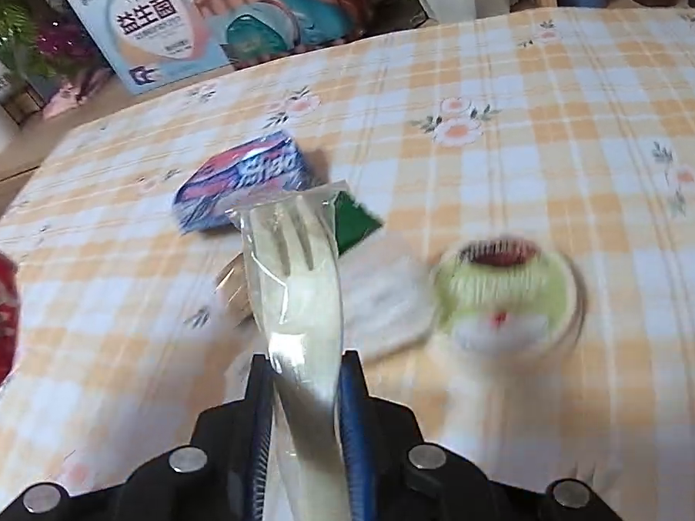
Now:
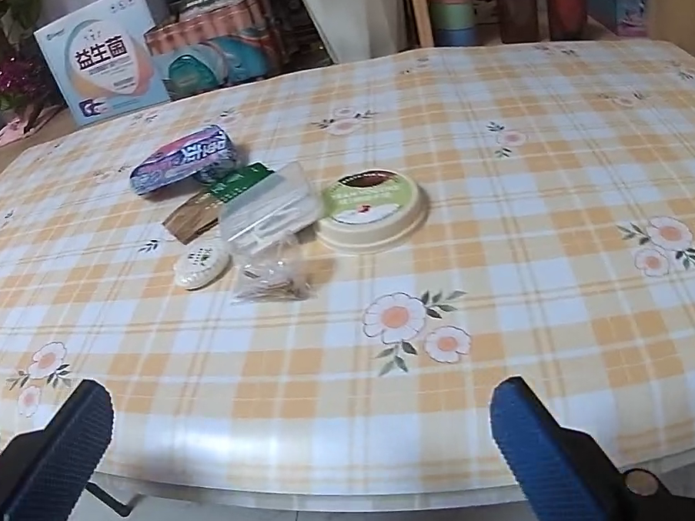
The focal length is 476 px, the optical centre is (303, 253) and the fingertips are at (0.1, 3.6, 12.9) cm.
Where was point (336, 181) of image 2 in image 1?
[454, 248]
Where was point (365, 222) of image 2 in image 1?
[503, 348]
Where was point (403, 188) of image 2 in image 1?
[553, 282]
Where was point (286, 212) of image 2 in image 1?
[383, 305]
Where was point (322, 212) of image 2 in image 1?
[437, 314]
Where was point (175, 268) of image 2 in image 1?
[229, 369]
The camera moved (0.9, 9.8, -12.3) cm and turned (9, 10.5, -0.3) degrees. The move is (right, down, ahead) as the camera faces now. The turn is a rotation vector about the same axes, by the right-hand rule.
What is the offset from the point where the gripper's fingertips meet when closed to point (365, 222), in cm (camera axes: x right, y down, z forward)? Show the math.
In image 1: (503, 348)
Lens distortion: large, but it has little effect on this depth
With the camera's turn undone = (503, 348) rotated by (-9, -10.5, 0.3) degrees = (412, 422)
Shift in y = 422 - 222 = 200 px
Pixels from centre = 422 - 253 = 169 px
Depth = (focal length * move down - pixels from centre * move ahead) / shift = (476 * 9.8 - 169 * (-12.3)) / 200 = (4664.8 - (-2078.7)) / 200 = 6743.5 / 200 = 33.7 cm
Right of the camera = (x - centre x) * depth / focal length = (365 - 303) * 33.7 / 476 = 4.4 cm
Down from the camera = (y - centre y) * depth / focal length = (222 - 253) * 33.7 / 476 = -2.2 cm
From the fingertips = (right, down, depth) - fingertips = (4.4, -2.2, 33.7) - (0.1, 3.6, 12.9) = (4.3, -5.8, 20.8) cm
Would the fingertips close on that exact spot? no
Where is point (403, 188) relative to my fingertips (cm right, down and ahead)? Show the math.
In image 1: (553, 282)
Lens distortion: large, but it has little effect on this depth
With the camera's turn undone = (553, 282) rotated by (-9, -10.5, 0.3) degrees = (454, 355)
Shift in y = 355 - 188 = 167 px
Pixels from centre = 355 - 253 = 102 px
Depth = (focal length * move down - pixels from centre * move ahead) / shift = (476 * 9.8 - 102 * (-12.3)) / 167 = (4664.8 - (-1254.6)) / 167 = 5919.4 / 167 = 35.4 cm
Right of the camera: about 7.6 cm
Down from the camera: about -4.9 cm
From the fingertips = (right, down, depth) - fingertips = (7.6, -4.9, 35.4) - (0.1, 3.6, 12.9) = (7.5, -8.5, 22.5) cm
Would the fingertips close on that exact spot? no
